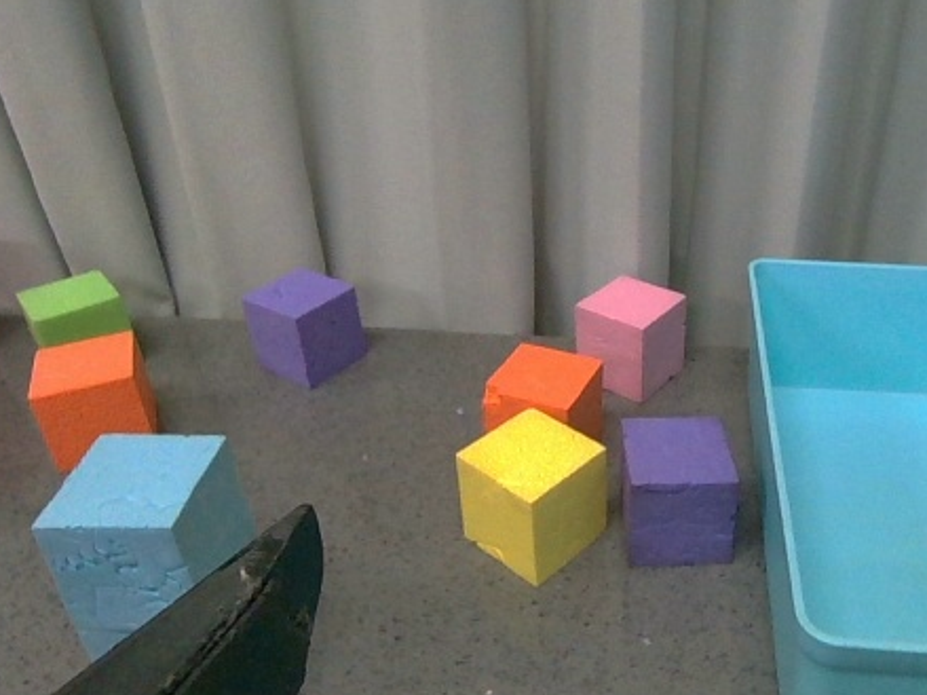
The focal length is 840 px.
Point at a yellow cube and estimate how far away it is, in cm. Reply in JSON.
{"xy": [531, 478], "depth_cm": 44.0}
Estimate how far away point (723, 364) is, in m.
0.66
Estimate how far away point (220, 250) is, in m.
0.66
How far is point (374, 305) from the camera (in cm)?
70.8
